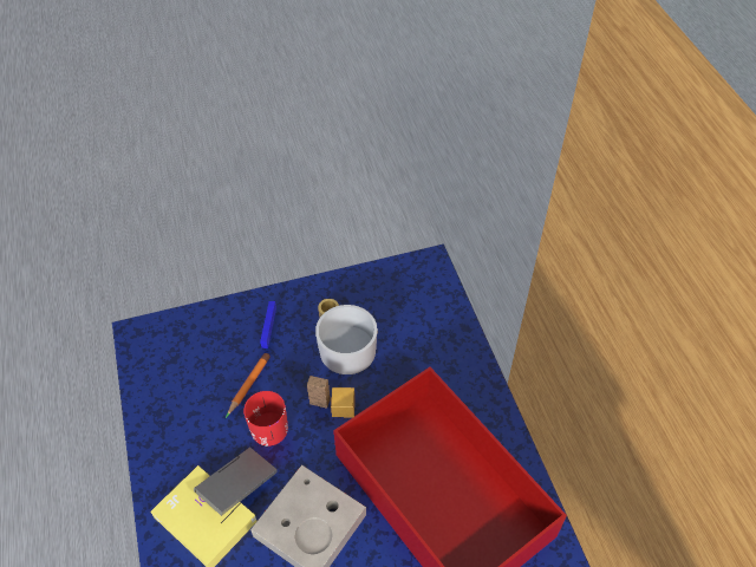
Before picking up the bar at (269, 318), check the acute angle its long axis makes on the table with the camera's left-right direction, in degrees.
85

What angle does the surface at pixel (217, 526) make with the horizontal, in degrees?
0

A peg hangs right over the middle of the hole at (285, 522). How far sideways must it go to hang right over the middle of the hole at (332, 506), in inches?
2.4

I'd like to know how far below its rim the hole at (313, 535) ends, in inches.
0.2

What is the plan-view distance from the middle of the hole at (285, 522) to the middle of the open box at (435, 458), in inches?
8.1

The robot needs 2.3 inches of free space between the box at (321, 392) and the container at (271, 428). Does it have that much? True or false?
False.

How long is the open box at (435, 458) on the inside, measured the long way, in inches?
10.0

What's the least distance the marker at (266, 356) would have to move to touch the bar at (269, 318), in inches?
0.5

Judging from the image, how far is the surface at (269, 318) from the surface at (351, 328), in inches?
4.9

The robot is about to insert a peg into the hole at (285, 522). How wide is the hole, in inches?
0.5

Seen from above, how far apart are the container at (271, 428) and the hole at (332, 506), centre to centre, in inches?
6.1

